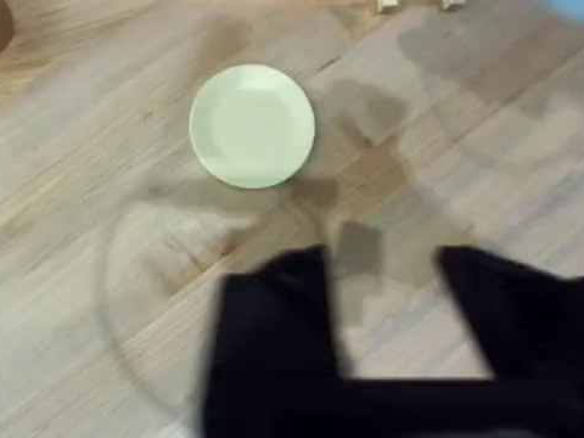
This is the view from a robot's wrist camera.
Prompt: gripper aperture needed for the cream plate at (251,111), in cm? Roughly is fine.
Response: roughly 11 cm

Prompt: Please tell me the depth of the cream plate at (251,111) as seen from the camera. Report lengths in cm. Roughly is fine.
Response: roughly 41 cm

